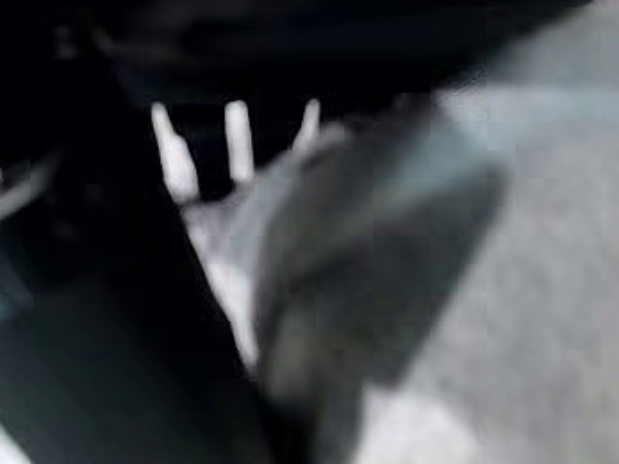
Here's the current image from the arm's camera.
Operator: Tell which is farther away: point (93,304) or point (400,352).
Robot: Comparing point (93,304) with point (400,352), the object at greater depth is point (400,352).
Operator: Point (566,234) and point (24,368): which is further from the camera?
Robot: Of point (566,234) and point (24,368), the one with the larger depth is point (566,234).
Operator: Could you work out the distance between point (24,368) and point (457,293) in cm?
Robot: Straight-line distance, point (24,368) to point (457,293): 7.0 cm.
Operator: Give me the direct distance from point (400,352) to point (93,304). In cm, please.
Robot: The 3D distance between point (400,352) and point (93,304) comes to 5.6 cm.
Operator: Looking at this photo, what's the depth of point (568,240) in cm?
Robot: Along the camera's viewing axis, point (568,240) is 9.4 cm out.
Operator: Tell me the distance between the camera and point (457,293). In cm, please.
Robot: Judging by eye, point (457,293) is 9.7 cm from the camera.
